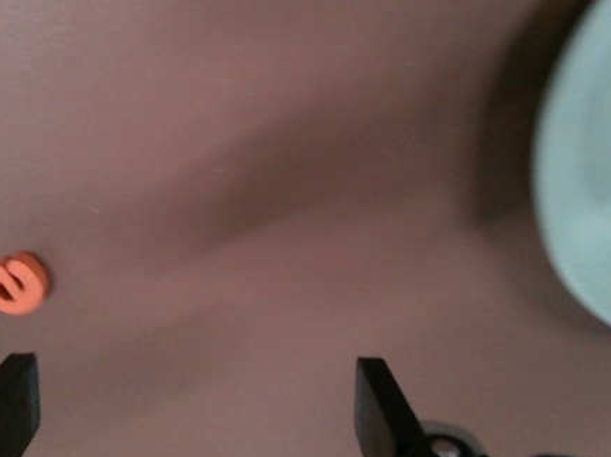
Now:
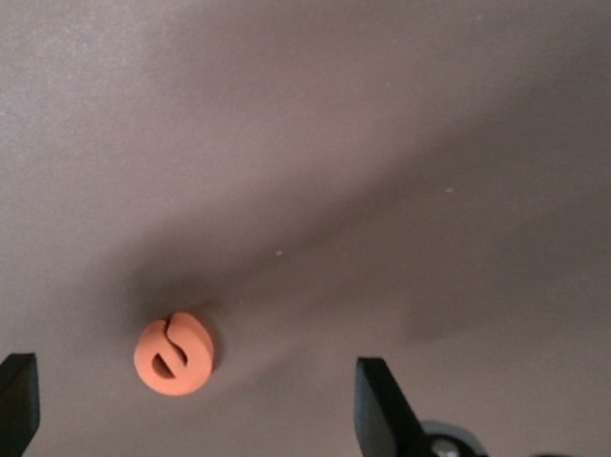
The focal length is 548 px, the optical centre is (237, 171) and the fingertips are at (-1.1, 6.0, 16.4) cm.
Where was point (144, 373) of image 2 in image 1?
out of view
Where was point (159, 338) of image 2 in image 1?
[1, 271]
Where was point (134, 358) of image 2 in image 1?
out of view
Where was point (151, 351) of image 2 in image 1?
out of view
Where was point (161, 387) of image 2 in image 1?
[4, 307]
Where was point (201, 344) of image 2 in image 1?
[35, 277]
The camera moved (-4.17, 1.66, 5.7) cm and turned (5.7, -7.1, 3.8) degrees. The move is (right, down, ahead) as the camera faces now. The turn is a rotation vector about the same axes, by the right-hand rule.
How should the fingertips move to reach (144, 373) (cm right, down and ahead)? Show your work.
Same point in image 1: out of view, so can't triangulate
Estimated depth: about 18.0 cm
Right of the camera = (x - centre x) * depth / focal length = (144 - 237) * 18.0 / 548 = -3.1 cm
Down from the camera = (y - centre y) * depth / focal length = (373 - 171) * 18.0 / 548 = 6.6 cm
Offset = (right, down, depth) - fingertips = (-3.1, 6.6, 18.0) - (-1.1, 6.0, 16.4) = (-2.0, 0.6, 1.6) cm
Would the fingertips close on that exact spot? no
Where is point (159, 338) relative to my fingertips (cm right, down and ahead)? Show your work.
Same point in image 1: (1, 271)
Lens distortion: small
Corrected for the turn = (1, 271) rotated by (-5.7, 7.1, -3.8) degrees = (82, 336)
Shift in x = 82 - 159 = -77 px
Pixels from centre = 82 - 237 = -155 px
Depth = (focal length * move right - pixels from centre * move ahead) / shift = (548 * (-4.17) - (-155) * 5.7) / (-77) = (-2285.16 - (-883.5)) / (-77) = -1401.66 / (-77) = 18.2 cm
Right of the camera = (x - centre x) * depth / focal length = (159 - 237) * 18.2 / 548 = -2.6 cm
Down from the camera = (y - centre y) * depth / focal length = (338 - 171) * 18.2 / 548 = 5.5 cm
Offset = (right, down, depth) - fingertips = (-2.6, 5.5, 18.2) - (-1.1, 6.0, 16.4) = (-1.5, -0.5, 1.8) cm
Would the fingertips close on that exact spot? no
